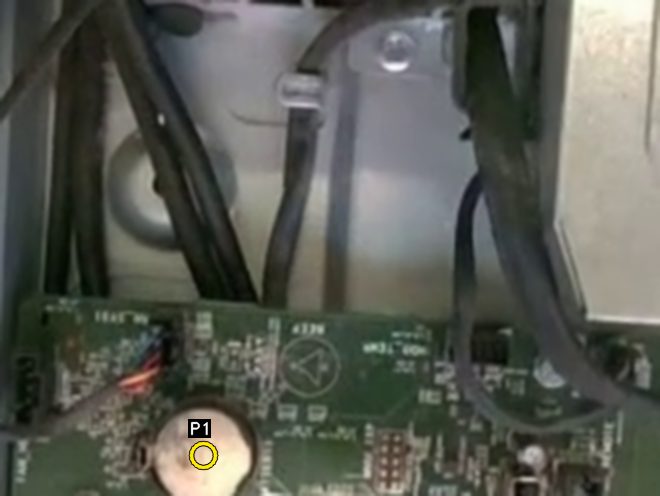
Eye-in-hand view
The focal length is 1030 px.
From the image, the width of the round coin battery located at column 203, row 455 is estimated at 2 cm.
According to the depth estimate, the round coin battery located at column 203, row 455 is 21 cm from the camera.
